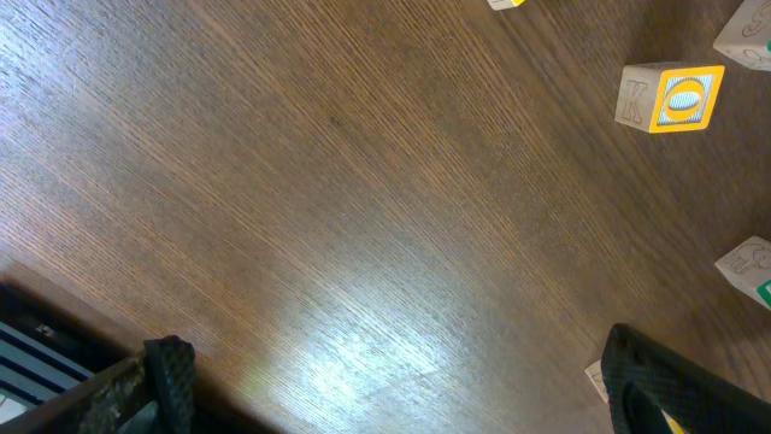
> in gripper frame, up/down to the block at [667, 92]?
up by 4.4 cm
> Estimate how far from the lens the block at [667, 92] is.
about 18.7 cm
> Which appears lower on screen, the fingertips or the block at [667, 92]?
the fingertips
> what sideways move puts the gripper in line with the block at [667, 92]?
right by 13.6 cm
